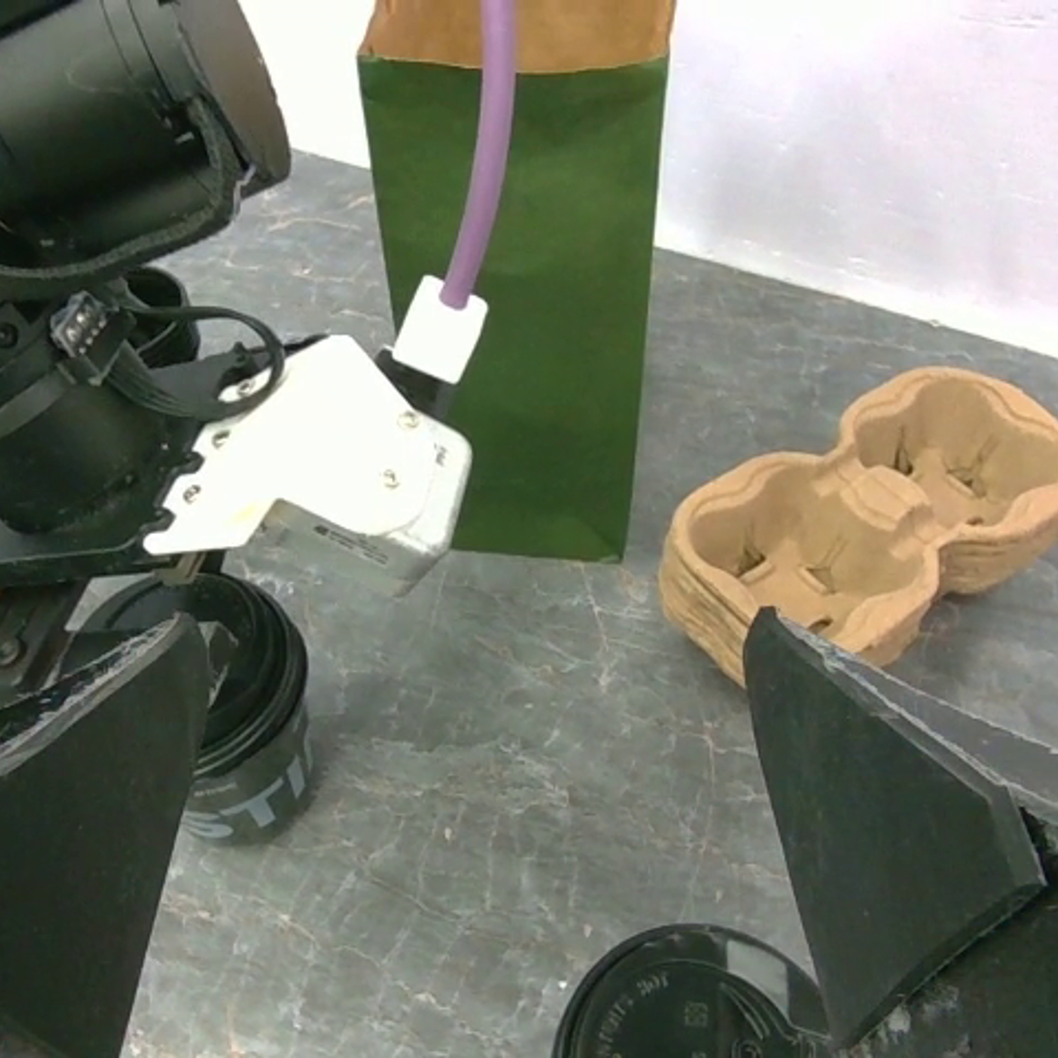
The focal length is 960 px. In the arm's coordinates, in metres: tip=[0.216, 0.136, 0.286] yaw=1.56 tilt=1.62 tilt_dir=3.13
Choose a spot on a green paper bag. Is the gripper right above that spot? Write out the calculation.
Green paper bag: at (545, 413)
Where the gripper would land: below the picture
Gap right in the picture ~ 0.022 m
Gap up in the picture ~ 0.250 m
Picture right, in the arm's axes = (cos(yaw), sin(yaw)) = (cos(1.56), sin(1.56)) = (0.011, 1.000)
Picture up, in the arm's axes = (-sin(yaw), cos(yaw)) = (-1.000, 0.011)
Move = gap right * picture right + gap up * picture up = 0.022 * (0.011, 1.000) + 0.250 * (-1.000, 0.011) = (-0.250, 0.025) m
Target = tip + move = (0.216, 0.136) + (-0.250, 0.025) = (-0.034, 0.161) m
Distance to move = sqrt((-0.250)**2 + 0.025**2) = 0.251 m
Lined up (within 0.02 m)? 0.251 >= 0.02, so no
